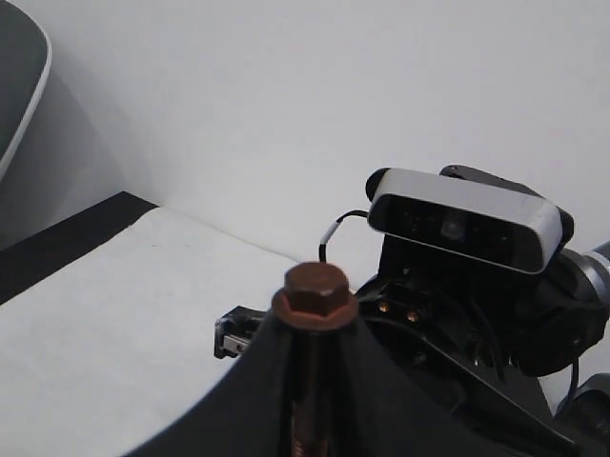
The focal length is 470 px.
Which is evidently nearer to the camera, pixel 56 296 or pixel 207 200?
pixel 56 296

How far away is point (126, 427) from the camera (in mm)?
438

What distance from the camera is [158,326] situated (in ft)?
1.860

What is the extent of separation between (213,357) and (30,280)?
23.8 centimetres

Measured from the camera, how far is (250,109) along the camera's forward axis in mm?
692

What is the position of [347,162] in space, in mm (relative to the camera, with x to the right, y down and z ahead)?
(61, -67, 684)

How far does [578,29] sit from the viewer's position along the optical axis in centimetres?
54.0

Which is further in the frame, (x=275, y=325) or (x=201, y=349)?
(x=201, y=349)

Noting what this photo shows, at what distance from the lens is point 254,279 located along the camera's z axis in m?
0.719

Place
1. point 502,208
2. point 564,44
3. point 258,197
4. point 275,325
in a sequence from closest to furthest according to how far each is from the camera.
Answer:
point 275,325, point 502,208, point 564,44, point 258,197

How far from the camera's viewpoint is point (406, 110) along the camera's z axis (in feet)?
2.060

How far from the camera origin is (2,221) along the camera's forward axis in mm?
880

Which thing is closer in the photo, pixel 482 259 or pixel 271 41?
pixel 482 259

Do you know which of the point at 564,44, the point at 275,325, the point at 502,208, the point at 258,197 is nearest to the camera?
the point at 275,325

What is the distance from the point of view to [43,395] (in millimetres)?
437

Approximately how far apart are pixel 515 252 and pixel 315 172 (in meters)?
0.527

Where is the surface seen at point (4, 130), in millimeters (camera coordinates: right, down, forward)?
(-395, -101, 623)

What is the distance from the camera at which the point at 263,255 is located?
2.589 feet

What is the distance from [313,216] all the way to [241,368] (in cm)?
65.3

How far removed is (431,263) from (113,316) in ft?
1.472

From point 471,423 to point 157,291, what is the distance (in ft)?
1.679

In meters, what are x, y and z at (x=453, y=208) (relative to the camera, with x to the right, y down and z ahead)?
(0.059, 0.000, 0.189)

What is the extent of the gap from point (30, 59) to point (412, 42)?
0.505 meters
